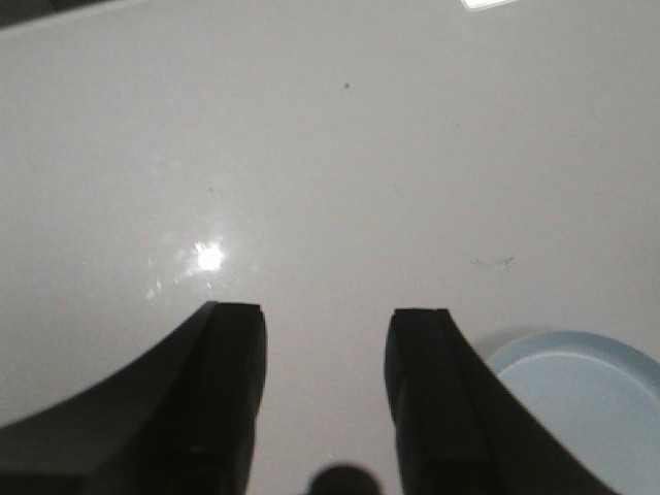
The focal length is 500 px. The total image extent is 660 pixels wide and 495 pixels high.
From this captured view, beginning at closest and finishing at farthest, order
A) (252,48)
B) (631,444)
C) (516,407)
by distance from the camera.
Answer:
1. (516,407)
2. (631,444)
3. (252,48)

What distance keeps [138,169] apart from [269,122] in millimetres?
125

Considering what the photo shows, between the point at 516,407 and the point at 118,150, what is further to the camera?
the point at 118,150

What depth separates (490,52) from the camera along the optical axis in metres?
0.505

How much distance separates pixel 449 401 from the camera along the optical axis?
0.083m

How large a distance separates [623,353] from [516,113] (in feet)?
0.743

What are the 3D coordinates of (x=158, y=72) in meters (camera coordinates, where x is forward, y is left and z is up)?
(0.499, 0.170, 0.149)

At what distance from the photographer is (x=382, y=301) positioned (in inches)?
15.70

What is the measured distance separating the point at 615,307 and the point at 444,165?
17.6 centimetres

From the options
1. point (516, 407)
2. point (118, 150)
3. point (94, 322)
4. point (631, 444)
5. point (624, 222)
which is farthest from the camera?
point (118, 150)

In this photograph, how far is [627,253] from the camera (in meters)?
0.413

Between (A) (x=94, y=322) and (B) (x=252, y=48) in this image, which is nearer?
(A) (x=94, y=322)

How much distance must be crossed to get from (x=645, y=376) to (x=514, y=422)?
35.7cm

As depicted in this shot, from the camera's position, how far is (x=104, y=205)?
0.438 meters

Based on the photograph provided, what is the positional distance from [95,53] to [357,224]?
0.320m

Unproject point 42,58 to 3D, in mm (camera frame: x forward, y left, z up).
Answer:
(508, 287, 166)

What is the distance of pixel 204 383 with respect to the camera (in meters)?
0.088

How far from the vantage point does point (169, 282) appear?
408 millimetres

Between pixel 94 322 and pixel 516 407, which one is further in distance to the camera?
pixel 94 322

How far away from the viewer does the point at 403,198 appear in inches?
17.23

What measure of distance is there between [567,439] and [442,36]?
14.91 inches

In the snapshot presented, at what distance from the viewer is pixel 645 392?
1.197 feet

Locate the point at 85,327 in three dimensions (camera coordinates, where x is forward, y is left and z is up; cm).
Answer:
(39.3, 19.0, -7.9)
